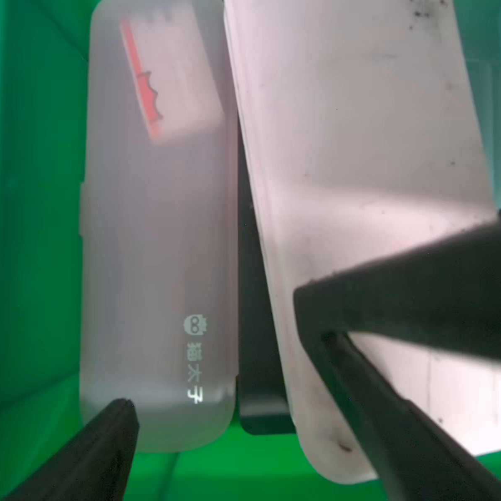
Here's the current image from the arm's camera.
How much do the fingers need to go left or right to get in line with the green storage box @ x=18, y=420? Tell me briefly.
Roughly 9.0 centimetres left for the green storage box @ x=18, y=420.
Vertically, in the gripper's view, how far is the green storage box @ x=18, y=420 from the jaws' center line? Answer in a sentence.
Offset is 1.1 centimetres down.
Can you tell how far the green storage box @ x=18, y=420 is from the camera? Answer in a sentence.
Its depth is about 10.4 centimetres.
